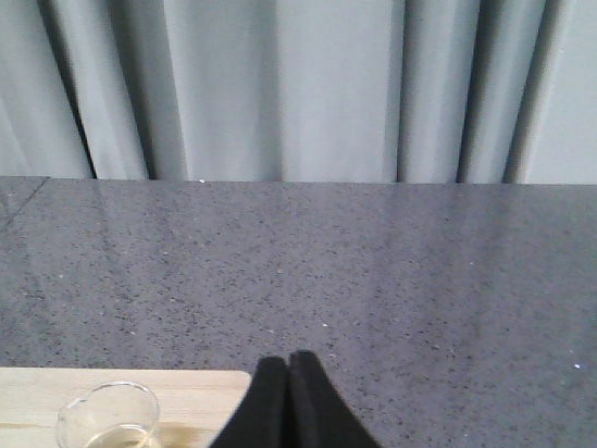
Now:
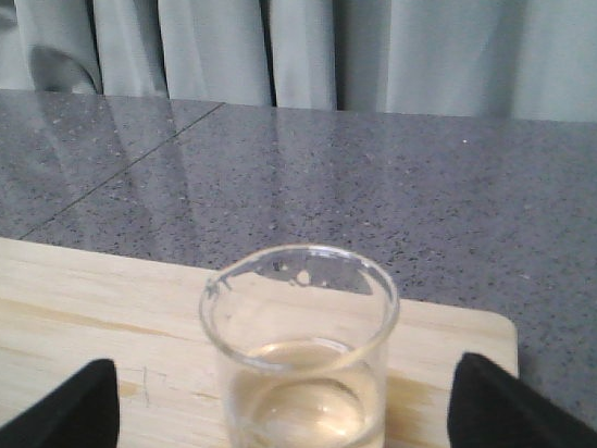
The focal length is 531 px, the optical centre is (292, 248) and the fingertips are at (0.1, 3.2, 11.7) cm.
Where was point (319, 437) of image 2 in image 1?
out of view
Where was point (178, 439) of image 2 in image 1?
out of view
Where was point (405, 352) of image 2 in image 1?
[188, 409]
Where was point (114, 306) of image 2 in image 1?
out of view
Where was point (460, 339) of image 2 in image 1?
[219, 394]
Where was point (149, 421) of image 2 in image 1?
out of view
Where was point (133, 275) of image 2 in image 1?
[0, 382]
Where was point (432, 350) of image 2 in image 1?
[203, 404]
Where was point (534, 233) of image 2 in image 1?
[281, 294]
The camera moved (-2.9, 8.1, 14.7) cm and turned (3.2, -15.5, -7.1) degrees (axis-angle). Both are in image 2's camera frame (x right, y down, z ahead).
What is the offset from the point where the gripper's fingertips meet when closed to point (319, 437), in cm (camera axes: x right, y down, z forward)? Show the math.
Match in image 1: out of view, so can't triangulate
Depth by eye ≈ 12.7 cm
Right of the camera = (x - centre x) * depth / focal length = (319 - 292) * 12.7 / 531 = 0.6 cm
Down from the camera = (y - centre y) * depth / focal length = (437 - 248) * 12.7 / 531 = 4.5 cm
From the fingertips = (right, down, depth) - fingertips = (0.6, 4.5, 12.7) - (0.1, 3.2, 11.7) = (0.5, 1.3, 1.0) cm
Between the fingers? maybe
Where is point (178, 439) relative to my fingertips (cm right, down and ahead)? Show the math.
Match in image 1: out of view, so can't triangulate
Depth by eye ≈ 16.9 cm
Right of the camera = (x - centre x) * depth / focal length = (178 - 292) * 16.9 / 531 = -3.6 cm
Down from the camera = (y - centre y) * depth / focal length = (439 - 248) * 16.9 / 531 = 6.1 cm
From the fingertips = (right, down, depth) - fingertips = (-3.6, 6.1, 16.9) - (0.1, 3.2, 11.7) = (-3.7, 2.9, 5.2) cm
Between the fingers? no
